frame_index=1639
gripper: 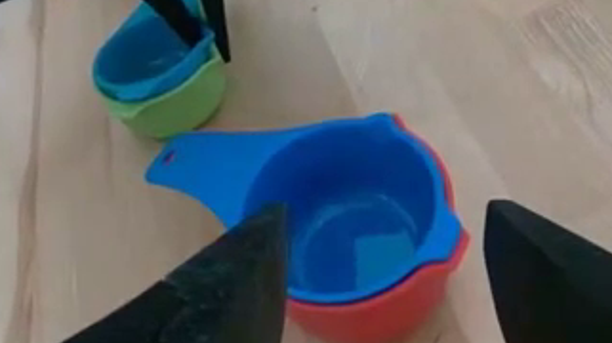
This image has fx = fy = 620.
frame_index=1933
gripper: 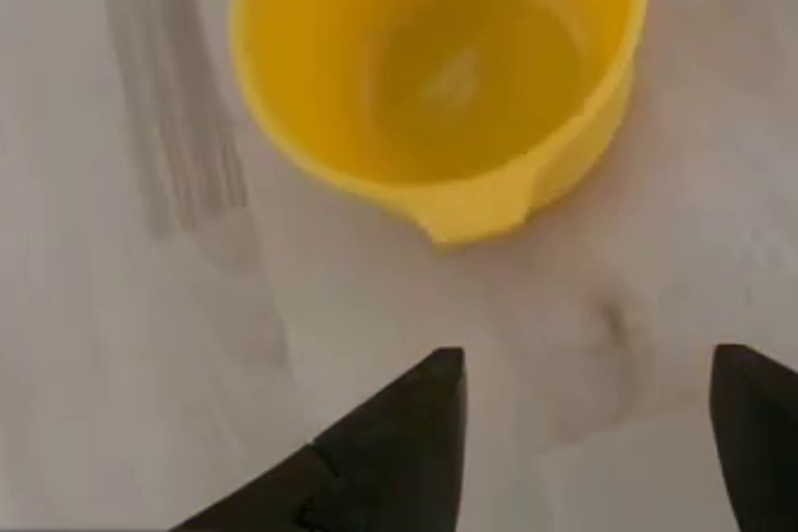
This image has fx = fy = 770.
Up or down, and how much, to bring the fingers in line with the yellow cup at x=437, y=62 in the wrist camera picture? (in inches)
Up 1.3 in
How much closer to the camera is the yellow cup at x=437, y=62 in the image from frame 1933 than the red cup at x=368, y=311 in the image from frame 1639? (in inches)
1.4 in
